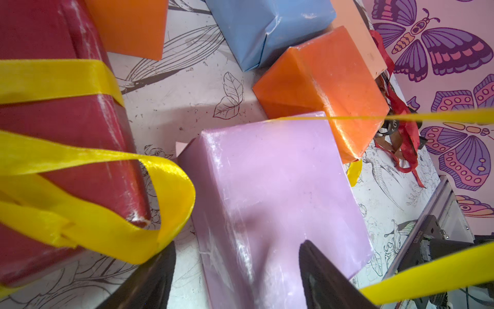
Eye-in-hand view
- Move the end effector until it points at the light blue box seen at (261, 26) — how far in each direction, sideways and vertical? Measure in cm. Roughly is fine. Use signs: + is right and up.
= (2, 12)
- Are you pointing at the lilac gift box seen at (275, 197) closely enough that the miss is under 4.4 centimeters? Answer yes or no.
= yes
- In the direction the fingers point, how far is the light blue box seen at (261, 26) ahead of the jaws? Measure in cm. Roughly is fine.
= 16
- Tell me the distance from the camera to the lilac gift box seen at (275, 197). Measure in cm. Roughly is fine.
= 12
